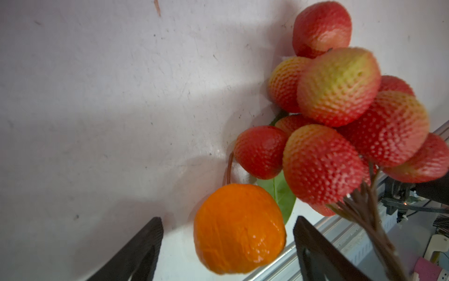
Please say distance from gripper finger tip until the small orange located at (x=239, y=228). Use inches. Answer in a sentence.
Measured at the fingertips, my distance to the small orange located at (x=239, y=228) is 0.7 in.

